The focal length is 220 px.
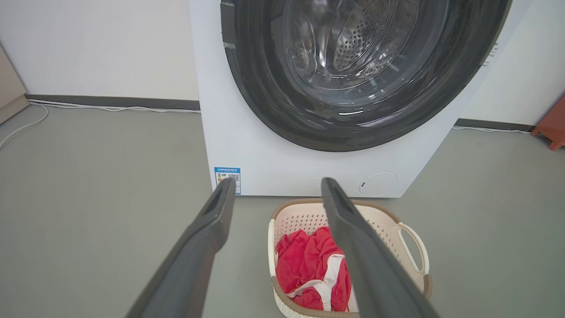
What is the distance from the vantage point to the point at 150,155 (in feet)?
2.579

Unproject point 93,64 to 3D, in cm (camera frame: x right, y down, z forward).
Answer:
(-83.0, -39.1, 92.7)

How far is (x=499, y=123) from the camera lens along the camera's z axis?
1.162 metres

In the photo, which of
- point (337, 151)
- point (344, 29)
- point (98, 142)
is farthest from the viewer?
point (98, 142)

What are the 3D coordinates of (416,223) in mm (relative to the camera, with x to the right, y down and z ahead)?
(418, 220, 650)

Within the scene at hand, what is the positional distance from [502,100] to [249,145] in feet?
4.538

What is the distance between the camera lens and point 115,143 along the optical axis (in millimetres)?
819

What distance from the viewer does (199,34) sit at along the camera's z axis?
1.185 ft

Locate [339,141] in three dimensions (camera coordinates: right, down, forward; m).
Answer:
(0.137, -0.024, 0.502)

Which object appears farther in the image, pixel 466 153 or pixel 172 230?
pixel 466 153

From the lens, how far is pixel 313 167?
57.9cm

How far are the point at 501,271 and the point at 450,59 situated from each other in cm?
59.6

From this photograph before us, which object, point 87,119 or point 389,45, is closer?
point 389,45

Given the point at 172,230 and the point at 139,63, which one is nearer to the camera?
the point at 172,230

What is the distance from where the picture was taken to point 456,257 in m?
0.573

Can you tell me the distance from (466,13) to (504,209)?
0.749 metres

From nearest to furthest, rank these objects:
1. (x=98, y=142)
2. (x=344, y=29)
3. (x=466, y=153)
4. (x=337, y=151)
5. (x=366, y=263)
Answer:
(x=366, y=263) → (x=344, y=29) → (x=337, y=151) → (x=98, y=142) → (x=466, y=153)

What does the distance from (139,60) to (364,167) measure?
3.352 feet

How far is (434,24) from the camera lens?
0.386m

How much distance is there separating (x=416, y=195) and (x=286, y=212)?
0.520m

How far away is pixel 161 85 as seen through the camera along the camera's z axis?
1.009 meters

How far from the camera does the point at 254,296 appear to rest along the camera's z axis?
0.466 metres

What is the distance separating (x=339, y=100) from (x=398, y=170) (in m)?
0.299
